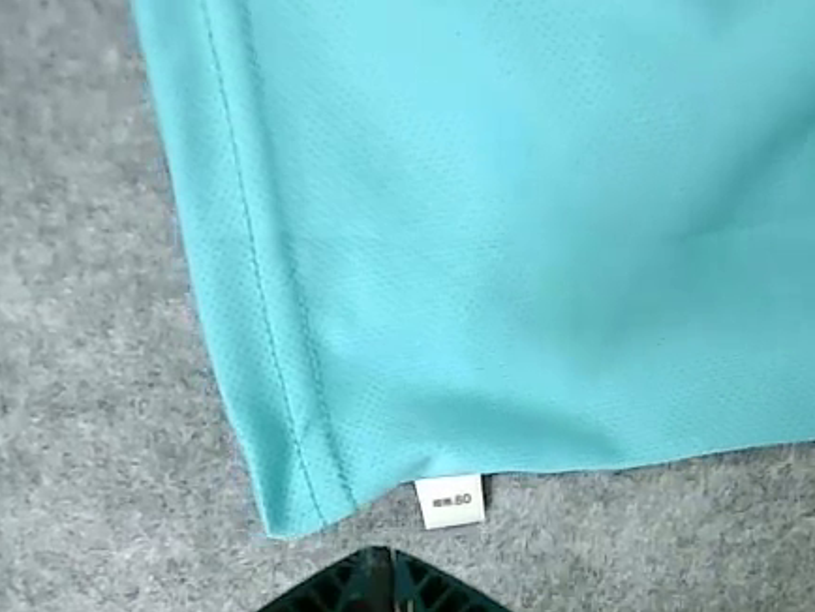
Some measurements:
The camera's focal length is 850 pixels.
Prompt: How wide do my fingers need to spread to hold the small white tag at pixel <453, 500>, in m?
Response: I'd put it at 0.014 meters.

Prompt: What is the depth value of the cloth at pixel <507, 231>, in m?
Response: Somewhere near 0.169 meters.

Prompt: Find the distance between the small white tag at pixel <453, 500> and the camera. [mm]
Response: 193 millimeters or so.

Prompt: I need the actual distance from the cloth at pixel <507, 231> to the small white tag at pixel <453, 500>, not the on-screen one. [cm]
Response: About 6.1 centimeters apart.

